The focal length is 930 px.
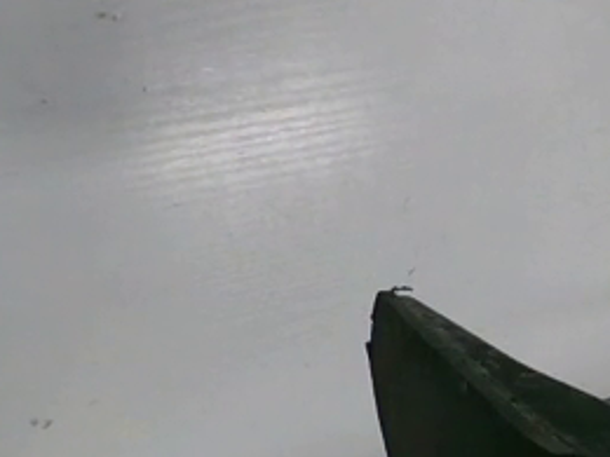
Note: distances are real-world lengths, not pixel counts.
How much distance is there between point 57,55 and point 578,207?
248 mm

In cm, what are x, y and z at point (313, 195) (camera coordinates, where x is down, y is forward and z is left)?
(-1.3, 35.9, -0.2)

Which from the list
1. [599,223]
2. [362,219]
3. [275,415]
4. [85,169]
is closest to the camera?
[85,169]

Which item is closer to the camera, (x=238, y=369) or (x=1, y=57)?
(x=1, y=57)

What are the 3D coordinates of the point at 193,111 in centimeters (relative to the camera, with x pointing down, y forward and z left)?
(-4.1, 31.8, 3.9)

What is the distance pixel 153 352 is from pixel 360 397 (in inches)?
4.24

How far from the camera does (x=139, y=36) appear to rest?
0.296 meters

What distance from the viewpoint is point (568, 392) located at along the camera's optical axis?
0.104 meters

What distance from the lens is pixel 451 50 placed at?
0.357 metres

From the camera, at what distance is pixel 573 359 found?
479mm

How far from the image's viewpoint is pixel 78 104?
296mm

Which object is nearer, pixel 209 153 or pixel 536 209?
pixel 209 153

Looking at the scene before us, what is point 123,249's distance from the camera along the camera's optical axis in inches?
13.00

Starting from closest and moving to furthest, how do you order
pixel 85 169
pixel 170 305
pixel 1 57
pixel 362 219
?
pixel 1 57 → pixel 85 169 → pixel 170 305 → pixel 362 219

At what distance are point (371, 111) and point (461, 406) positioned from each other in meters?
0.252

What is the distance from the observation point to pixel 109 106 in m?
0.302

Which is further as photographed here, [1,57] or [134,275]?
[134,275]

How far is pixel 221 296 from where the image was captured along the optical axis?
1.182ft

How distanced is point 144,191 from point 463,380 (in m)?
0.229

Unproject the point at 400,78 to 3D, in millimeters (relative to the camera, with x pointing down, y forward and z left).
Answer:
(-56, 352, -34)

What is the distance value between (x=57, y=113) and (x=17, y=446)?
5.41 inches

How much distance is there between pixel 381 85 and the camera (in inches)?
13.77

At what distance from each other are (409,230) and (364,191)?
0.032 meters
